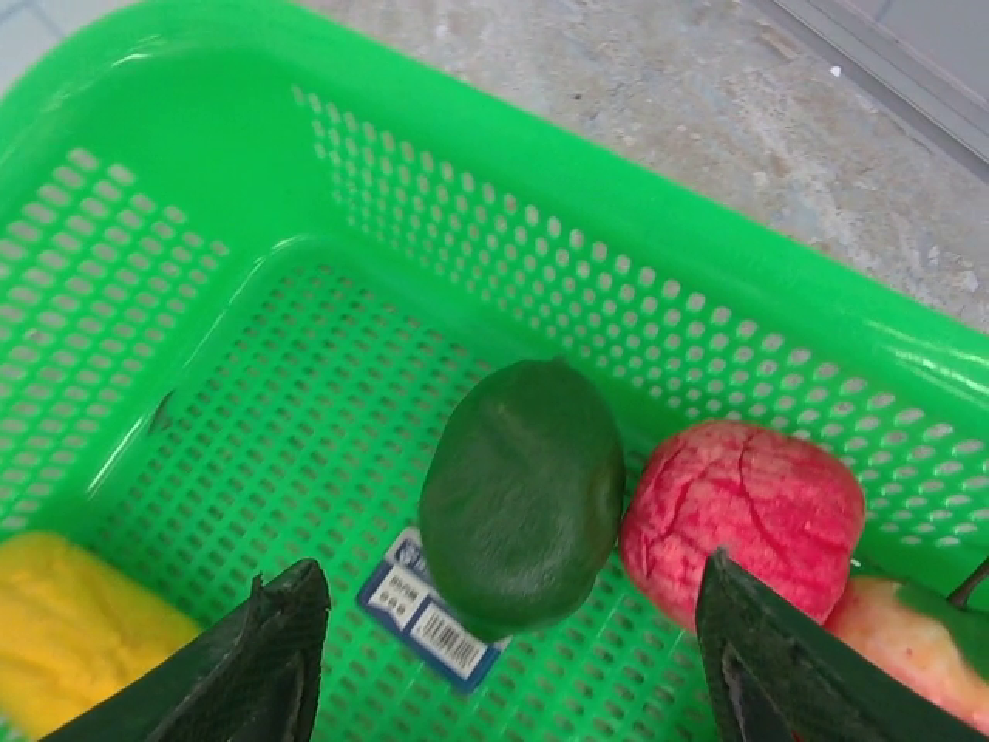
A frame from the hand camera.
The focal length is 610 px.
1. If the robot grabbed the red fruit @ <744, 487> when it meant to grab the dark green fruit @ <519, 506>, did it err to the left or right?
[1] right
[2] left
1
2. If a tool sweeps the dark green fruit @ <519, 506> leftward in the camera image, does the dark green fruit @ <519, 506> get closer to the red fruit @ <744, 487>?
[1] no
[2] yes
1
